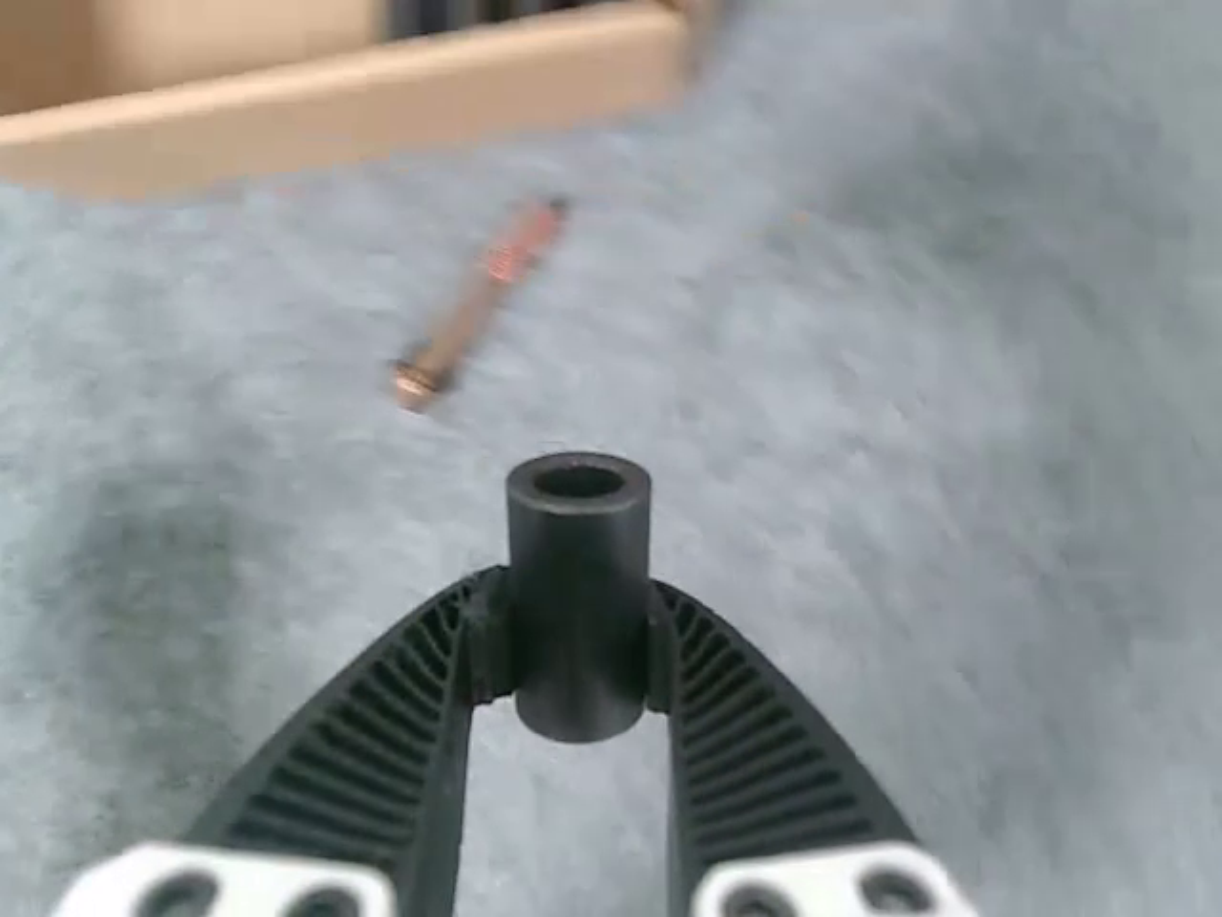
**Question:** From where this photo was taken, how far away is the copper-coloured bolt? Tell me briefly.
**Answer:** The scene depth at the copper-coloured bolt is 267 mm.

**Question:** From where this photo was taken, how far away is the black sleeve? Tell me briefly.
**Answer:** The scene depth at the black sleeve is 114 mm.

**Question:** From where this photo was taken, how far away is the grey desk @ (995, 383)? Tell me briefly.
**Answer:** The scene depth at the grey desk is 261 mm.

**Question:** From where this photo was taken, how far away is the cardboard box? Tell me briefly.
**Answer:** The scene depth at the cardboard box is 211 mm.

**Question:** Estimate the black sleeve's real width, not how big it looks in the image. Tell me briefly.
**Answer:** Width-wise, the black sleeve comes in at 20 mm.

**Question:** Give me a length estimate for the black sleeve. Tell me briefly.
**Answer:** Tip to tip, the black sleeve measures about 42 mm.

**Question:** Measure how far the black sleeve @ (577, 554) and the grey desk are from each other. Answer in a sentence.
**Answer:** The black sleeve and the grey desk are 192 mm apart.

